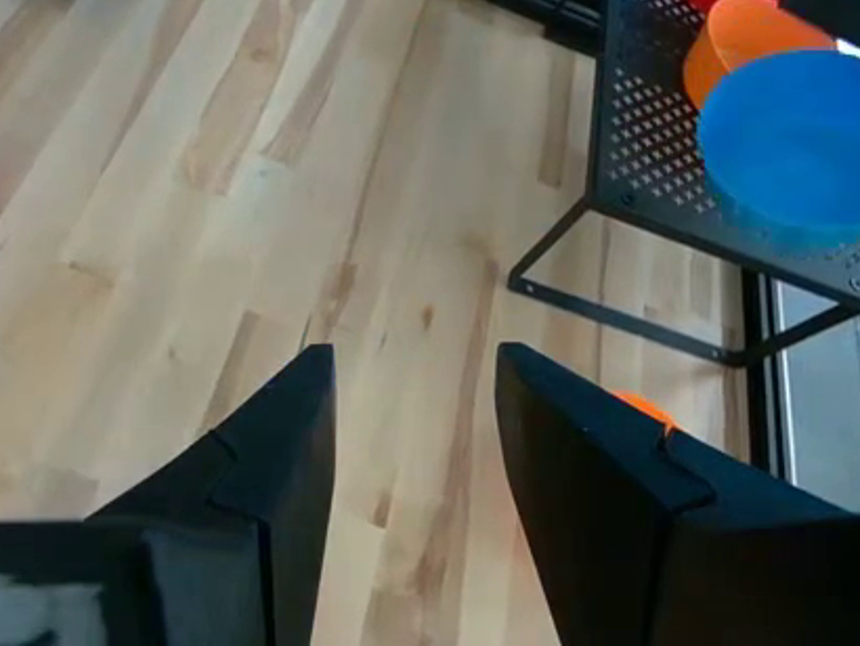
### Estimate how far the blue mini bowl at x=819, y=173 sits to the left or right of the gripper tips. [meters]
Right by 0.252 m

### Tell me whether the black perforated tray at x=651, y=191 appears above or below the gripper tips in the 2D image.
Above

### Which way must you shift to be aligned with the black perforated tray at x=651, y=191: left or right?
Right

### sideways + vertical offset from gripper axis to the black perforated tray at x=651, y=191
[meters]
Right by 0.174 m, then down by 0.056 m

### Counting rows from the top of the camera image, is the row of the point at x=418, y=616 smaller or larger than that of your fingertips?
Larger

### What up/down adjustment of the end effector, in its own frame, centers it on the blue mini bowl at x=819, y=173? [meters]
Down by 0.033 m

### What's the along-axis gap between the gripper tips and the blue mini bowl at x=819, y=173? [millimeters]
Around 292 mm

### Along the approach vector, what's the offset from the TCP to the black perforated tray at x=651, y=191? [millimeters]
Around 334 mm

